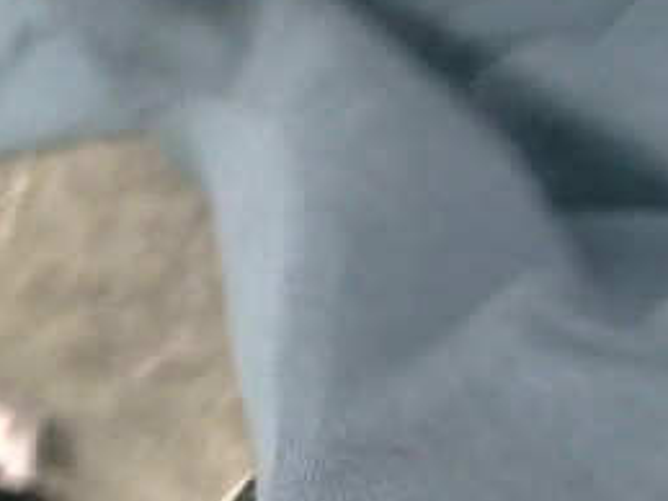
Between the surface at x=197, y=1 and the surface at x=88, y=71, how much farther out is the latter? Tell me briefly. About 0.060m.
How far is the surface at x=383, y=50 from me, looking through this camera? Tell me briefly. Roughly 0.315m from the viewpoint.
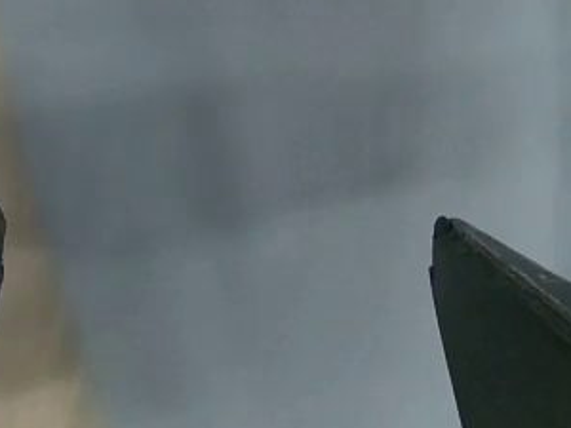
Between the surface at x=126, y=61 and the surface at x=531, y=227, how much farther out is the latter? Tell me briefly. About 0.067m.
How far is the surface at x=549, y=200 from me, looking through this camera? Tell me briefly. Roughly 0.250m from the viewpoint.
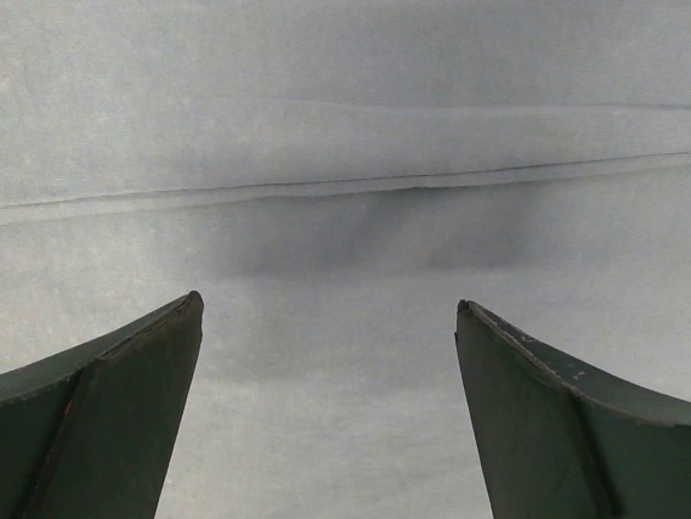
Between the surface at x=88, y=378 and the surface at x=296, y=480, how much farther out is the latter? Tell me briefly. About 0.139m.
How far is the surface at x=228, y=124 from me, looking through this camera? Tell me briefly. Roughly 0.163m from the viewpoint.
